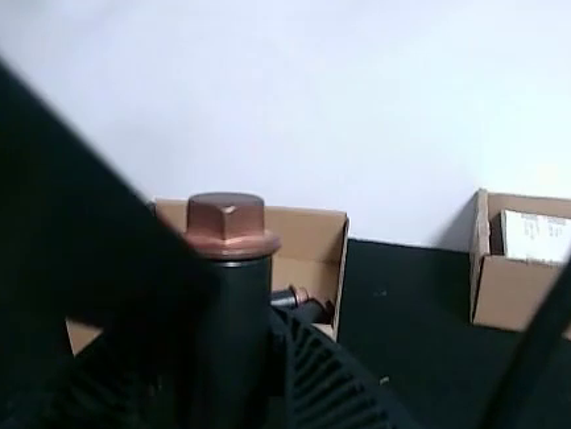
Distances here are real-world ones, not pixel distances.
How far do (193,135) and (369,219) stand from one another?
16.0cm

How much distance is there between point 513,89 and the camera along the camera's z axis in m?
0.428

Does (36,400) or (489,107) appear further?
(489,107)

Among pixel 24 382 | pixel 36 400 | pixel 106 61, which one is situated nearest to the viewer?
pixel 36 400

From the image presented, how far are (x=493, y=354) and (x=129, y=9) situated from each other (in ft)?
1.162

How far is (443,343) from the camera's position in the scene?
38.1 centimetres

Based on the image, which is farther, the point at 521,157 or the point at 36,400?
the point at 521,157

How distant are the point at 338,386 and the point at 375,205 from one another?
39.2 cm

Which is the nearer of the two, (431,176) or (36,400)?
(36,400)

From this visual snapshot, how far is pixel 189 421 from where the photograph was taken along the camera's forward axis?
0.114 meters

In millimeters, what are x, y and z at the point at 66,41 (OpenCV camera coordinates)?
(-178, -141, 477)

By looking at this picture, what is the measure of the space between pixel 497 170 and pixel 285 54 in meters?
0.177

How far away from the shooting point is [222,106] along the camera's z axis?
475 millimetres

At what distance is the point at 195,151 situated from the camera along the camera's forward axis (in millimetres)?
497

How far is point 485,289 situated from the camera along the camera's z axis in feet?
1.252

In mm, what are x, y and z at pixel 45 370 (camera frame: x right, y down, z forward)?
(-152, 99, 369)

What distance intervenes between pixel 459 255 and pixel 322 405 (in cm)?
40.9

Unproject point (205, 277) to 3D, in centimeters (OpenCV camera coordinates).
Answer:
(-1.4, 1.1, 10.4)

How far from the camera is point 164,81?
0.477 meters

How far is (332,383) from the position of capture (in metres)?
0.100

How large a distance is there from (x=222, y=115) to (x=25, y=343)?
0.740 ft

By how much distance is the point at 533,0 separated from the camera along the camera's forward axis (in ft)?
1.318

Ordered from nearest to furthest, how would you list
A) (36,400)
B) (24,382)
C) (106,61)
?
(36,400) → (24,382) → (106,61)
